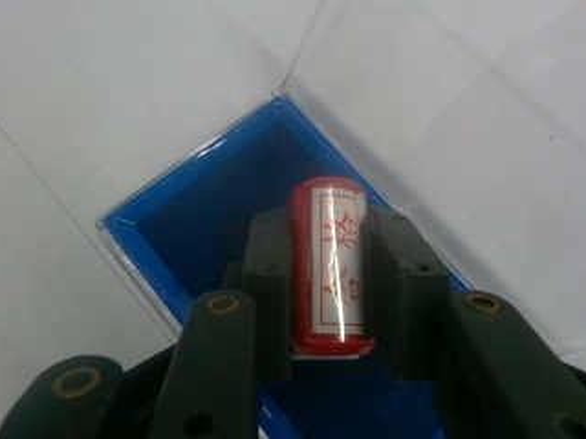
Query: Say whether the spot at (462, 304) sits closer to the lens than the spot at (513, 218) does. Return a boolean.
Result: True
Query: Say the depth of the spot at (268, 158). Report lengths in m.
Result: I'd say 0.149 m.
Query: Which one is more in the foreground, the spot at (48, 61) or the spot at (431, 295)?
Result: The spot at (431, 295) is nearer.
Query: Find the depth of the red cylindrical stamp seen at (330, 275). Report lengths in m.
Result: Maybe 0.085 m.
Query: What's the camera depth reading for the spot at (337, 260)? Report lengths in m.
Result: Close to 0.086 m.
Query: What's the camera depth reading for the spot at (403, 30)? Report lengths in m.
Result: Close to 0.191 m.
